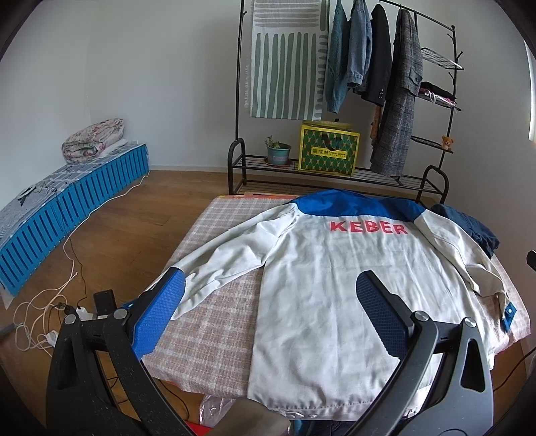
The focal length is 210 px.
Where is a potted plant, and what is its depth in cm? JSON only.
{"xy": [278, 150], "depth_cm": 123.2}
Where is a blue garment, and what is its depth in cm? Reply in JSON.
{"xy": [350, 46], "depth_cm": 67.0}
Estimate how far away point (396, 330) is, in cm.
6.2
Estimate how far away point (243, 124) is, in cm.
150.2
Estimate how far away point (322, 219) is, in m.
0.627
